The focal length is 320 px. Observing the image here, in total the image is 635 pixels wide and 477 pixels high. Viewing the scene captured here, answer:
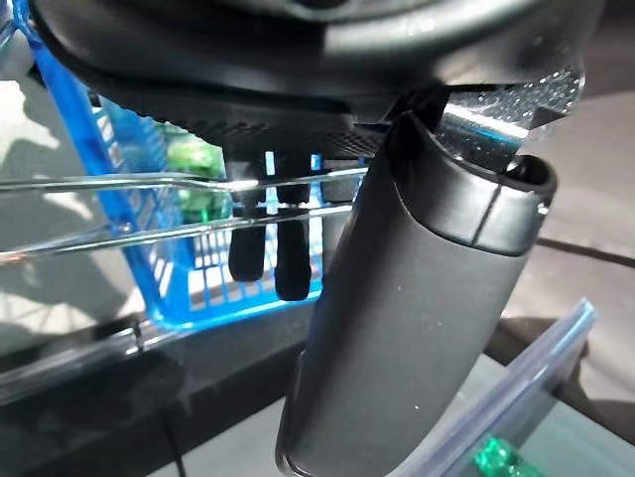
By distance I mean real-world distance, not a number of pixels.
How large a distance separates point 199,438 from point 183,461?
0.223 feet

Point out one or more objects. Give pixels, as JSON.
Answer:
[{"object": "thin wire handles", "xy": [149, 180]}]

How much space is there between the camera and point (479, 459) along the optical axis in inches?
18.92

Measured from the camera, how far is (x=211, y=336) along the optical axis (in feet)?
2.015

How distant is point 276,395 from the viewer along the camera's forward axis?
0.732m

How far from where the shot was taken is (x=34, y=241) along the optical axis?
0.531 metres

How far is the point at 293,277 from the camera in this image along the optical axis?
16.2 centimetres

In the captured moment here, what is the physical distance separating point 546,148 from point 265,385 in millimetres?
912

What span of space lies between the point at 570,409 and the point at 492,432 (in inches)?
17.11

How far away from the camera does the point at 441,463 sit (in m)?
0.417

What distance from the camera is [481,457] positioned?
1.575 ft

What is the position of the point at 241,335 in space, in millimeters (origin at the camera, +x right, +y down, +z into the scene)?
(-172, 205, 646)

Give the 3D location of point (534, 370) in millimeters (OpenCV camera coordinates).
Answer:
(346, 229, 538)

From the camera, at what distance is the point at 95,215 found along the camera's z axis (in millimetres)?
567
